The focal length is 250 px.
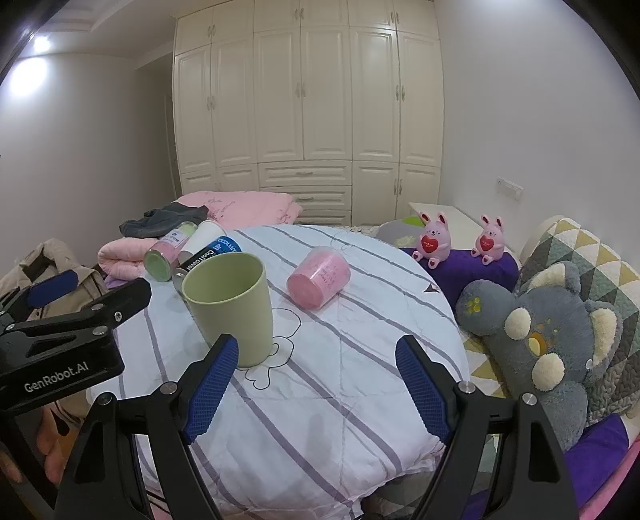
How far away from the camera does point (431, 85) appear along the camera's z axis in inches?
56.01

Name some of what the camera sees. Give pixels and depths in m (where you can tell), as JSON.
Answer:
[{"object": "grey plush toy", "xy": [540, 332]}, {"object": "pink container", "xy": [320, 278], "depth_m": 0.299}]

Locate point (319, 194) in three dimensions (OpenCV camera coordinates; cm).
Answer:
(3.6, -67.9, 202.3)

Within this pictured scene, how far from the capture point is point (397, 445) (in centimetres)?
16.3

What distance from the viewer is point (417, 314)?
0.985ft

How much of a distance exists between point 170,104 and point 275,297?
3963 mm

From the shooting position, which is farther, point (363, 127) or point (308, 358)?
point (363, 127)

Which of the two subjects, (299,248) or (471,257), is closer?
(299,248)

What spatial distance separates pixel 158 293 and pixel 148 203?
322.3 cm

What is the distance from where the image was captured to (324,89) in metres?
1.543

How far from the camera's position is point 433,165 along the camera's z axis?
1.797 m

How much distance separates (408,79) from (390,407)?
2208mm

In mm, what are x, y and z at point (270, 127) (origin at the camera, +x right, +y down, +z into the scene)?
(-366, -1197, 1735)

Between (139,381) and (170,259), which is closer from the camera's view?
(139,381)

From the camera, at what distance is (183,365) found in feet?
0.769

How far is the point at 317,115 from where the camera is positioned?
65.83 inches

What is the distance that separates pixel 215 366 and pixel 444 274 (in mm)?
746

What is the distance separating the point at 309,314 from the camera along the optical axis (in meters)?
0.312
